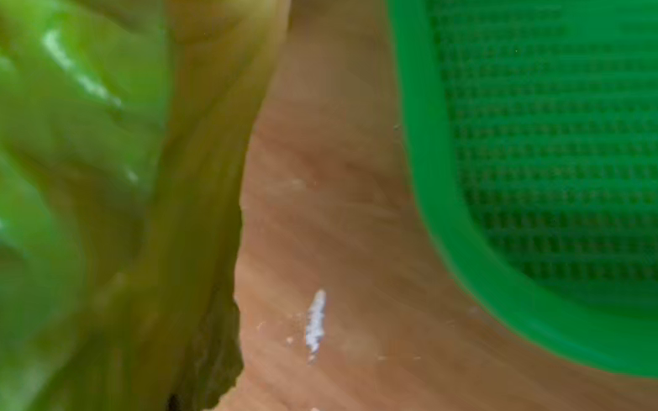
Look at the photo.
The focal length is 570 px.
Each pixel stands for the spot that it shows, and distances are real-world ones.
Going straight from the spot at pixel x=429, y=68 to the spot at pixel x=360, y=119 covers 10.2 cm.
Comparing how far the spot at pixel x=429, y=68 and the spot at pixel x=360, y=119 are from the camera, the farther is the spot at pixel x=360, y=119.
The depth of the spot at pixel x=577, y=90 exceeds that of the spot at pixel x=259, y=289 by 5.2 cm.
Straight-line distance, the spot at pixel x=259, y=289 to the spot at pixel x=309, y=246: 3.5 cm.
